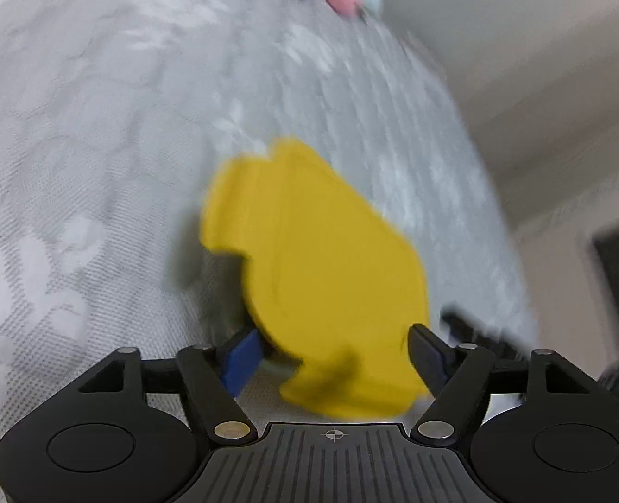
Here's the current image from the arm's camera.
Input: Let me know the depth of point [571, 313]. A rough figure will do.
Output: 1.3 metres
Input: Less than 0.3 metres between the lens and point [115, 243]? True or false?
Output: true
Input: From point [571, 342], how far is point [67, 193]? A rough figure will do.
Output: 1.9 metres
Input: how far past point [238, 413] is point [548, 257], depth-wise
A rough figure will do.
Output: 1.4 metres
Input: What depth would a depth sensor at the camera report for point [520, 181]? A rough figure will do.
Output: 1.6 metres
